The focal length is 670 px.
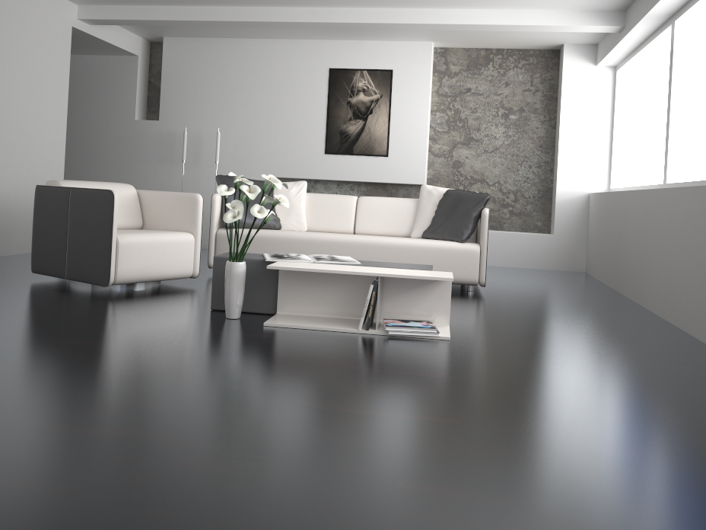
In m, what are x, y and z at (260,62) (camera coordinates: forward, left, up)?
(7.74, 1.10, 2.40)

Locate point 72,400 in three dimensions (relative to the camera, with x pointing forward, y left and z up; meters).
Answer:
(2.22, 0.90, -0.43)

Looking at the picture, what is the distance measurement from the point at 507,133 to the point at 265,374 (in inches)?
226

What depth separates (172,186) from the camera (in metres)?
8.07

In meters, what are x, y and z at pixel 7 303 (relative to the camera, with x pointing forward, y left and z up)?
(3.81, 1.93, -0.21)

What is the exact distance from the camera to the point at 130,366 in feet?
8.70

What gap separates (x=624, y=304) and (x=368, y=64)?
13.3 feet

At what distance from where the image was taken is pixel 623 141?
7109 mm

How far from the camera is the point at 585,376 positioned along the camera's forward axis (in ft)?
9.40

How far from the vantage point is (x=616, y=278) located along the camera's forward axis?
5868 mm

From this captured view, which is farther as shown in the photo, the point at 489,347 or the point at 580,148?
the point at 580,148

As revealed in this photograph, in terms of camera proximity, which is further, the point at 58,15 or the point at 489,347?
the point at 58,15

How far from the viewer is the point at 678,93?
510 cm

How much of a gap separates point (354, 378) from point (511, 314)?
1.98 metres

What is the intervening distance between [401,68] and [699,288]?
4.59 m

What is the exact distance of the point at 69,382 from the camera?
2.41 m

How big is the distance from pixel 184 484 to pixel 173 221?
11.4ft

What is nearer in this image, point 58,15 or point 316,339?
point 316,339

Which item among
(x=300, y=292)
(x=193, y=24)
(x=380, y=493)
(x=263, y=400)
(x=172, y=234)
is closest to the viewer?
(x=380, y=493)

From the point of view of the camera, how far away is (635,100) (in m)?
7.10

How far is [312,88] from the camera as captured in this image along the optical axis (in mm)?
7676

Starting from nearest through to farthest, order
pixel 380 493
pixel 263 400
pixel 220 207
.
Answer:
pixel 380 493, pixel 263 400, pixel 220 207

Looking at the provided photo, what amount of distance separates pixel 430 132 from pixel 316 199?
7.90 feet
